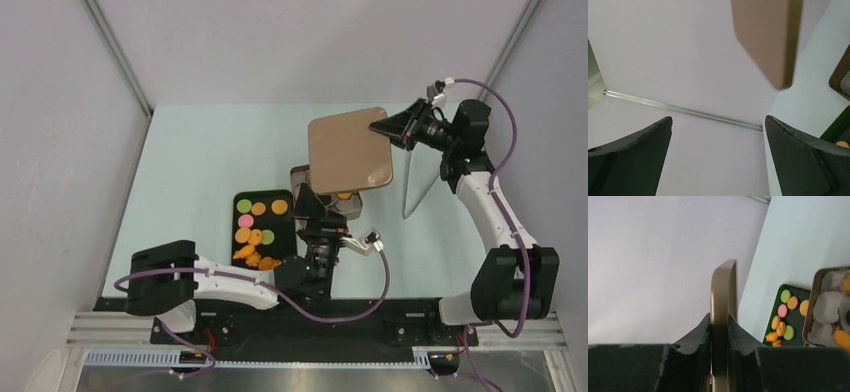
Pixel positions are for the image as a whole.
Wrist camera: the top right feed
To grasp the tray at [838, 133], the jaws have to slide right.
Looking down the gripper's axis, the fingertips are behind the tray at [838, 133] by 9.6 centimetres.
